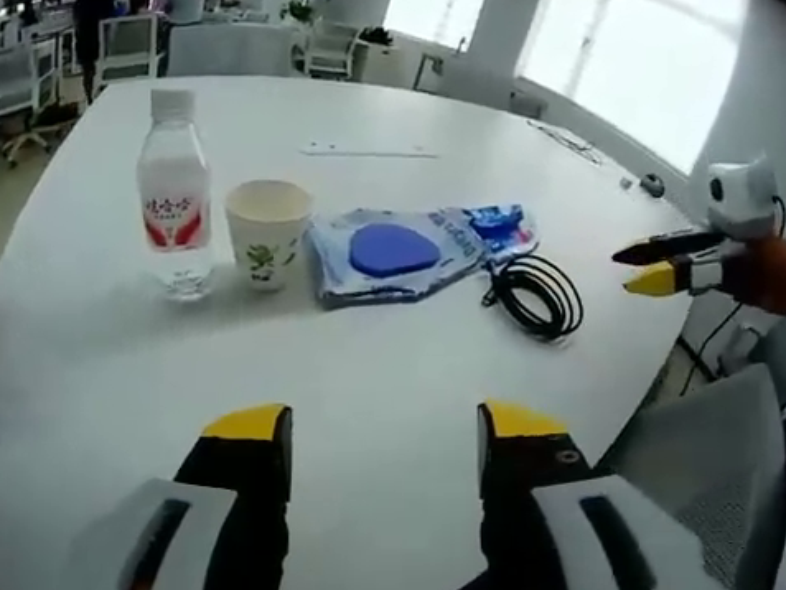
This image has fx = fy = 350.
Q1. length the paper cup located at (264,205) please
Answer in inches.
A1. 3.8 in

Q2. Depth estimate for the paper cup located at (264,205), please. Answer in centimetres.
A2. 28.0 cm

